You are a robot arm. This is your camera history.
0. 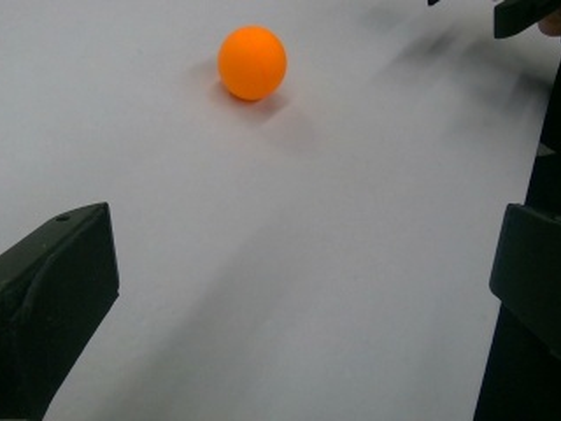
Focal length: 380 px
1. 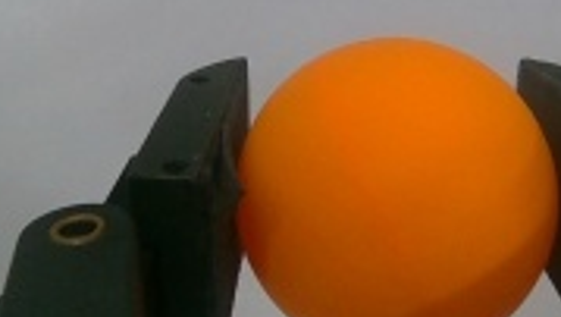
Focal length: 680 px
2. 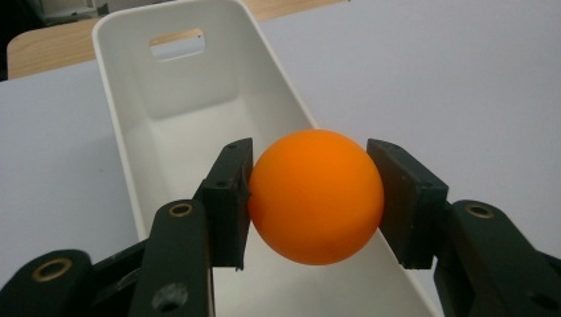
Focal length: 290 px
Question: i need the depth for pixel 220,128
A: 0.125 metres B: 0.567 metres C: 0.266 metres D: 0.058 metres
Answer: C

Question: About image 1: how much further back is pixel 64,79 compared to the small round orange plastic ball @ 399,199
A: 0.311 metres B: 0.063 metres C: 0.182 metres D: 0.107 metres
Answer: C

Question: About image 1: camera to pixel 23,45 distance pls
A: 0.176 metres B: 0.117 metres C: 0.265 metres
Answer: C

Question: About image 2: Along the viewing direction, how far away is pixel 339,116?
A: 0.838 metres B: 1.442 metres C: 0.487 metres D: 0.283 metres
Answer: D

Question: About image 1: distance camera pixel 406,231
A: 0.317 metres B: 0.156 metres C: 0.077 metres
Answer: C

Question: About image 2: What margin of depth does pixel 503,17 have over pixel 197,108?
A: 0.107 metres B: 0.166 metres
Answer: A

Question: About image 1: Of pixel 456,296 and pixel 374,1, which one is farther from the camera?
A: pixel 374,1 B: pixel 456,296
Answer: A

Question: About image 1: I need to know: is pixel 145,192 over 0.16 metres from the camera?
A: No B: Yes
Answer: A

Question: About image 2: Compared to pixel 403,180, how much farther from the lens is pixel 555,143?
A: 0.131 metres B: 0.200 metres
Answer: B

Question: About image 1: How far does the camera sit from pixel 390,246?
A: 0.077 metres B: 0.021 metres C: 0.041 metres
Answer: A

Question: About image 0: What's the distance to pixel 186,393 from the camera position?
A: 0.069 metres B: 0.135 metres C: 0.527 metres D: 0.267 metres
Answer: B

